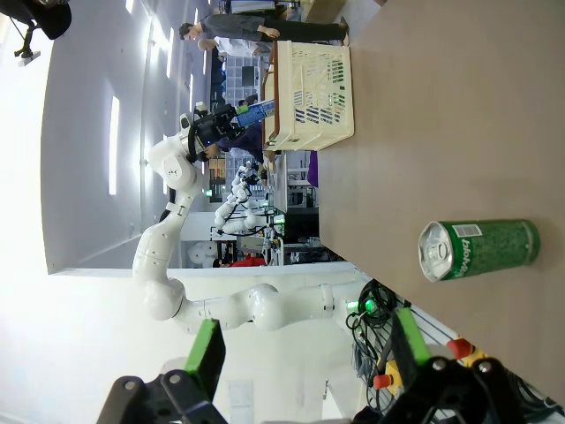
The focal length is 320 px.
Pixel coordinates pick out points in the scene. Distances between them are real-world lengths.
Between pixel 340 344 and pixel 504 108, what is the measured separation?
1.32 m

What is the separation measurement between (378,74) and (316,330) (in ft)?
3.70

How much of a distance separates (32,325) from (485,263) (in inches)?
82.48

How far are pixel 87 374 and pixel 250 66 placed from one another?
561.1 cm

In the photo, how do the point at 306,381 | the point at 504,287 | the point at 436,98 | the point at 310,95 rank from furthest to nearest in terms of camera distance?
the point at 306,381
the point at 310,95
the point at 436,98
the point at 504,287

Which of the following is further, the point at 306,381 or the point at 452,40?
the point at 306,381

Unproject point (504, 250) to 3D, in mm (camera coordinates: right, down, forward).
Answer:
(220, 27, 253)

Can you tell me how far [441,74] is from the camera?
17.43 inches

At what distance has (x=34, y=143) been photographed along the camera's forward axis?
5.519ft

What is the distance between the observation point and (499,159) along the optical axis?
0.33 meters

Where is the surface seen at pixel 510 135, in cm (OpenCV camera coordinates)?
(28.5, -10.4, 30.6)

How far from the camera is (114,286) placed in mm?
1454

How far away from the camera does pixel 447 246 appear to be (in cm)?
25.1

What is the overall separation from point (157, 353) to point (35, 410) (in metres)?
1.11

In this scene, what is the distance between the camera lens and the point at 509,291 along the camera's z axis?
1.044 ft

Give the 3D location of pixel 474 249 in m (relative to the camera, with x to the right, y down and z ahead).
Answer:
(0.177, 0.024, 0.247)

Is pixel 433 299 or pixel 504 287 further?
pixel 433 299

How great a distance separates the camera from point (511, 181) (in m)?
0.31

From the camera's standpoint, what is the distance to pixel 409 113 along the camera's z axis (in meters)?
0.58

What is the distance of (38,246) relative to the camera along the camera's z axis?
5.268 ft

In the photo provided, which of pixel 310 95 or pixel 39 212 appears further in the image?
pixel 39 212

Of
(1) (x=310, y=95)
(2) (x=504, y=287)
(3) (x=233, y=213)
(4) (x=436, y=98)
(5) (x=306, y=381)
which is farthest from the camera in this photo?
(3) (x=233, y=213)

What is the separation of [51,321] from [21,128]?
4.434 ft
